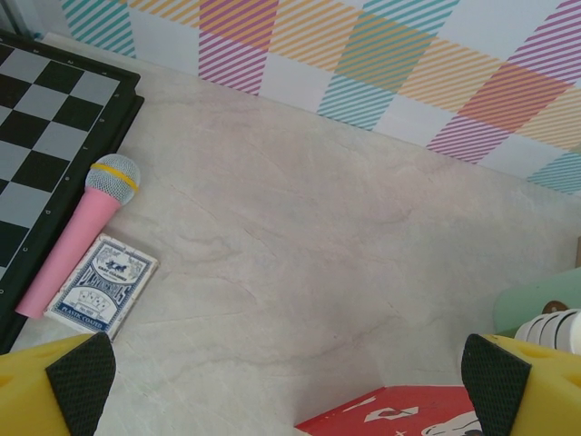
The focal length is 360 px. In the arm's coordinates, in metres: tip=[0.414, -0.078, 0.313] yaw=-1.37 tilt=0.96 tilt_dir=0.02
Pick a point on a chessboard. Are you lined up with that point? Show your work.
Chessboard: at (45, 118)
Spot straight below the gripper: (211, 392)
Gap right in the picture ≈ -0.202 m
Gap up in the picture ≈ 0.264 m
Picture right, in the arm's axes = (cos(yaw), sin(yaw)) = (cos(-1.37), sin(-1.37)) = (0.199, -0.980)
Picture up, in the arm's axes = (-sin(yaw), cos(yaw)) = (0.980, 0.199)
Move = gap right × picture right + gap up × picture up = -0.202 × (0.199, -0.980) + 0.264 × (0.980, 0.199) = (0.219, 0.250) m
Target = tip + move = (0.414, -0.078) + (0.219, 0.250) = (0.633, 0.172) m
Length of the move = √(0.219² + 0.250²) = 0.332 m
Lined up (within 0.02 m)? 0.332 ≥ 0.02, so no
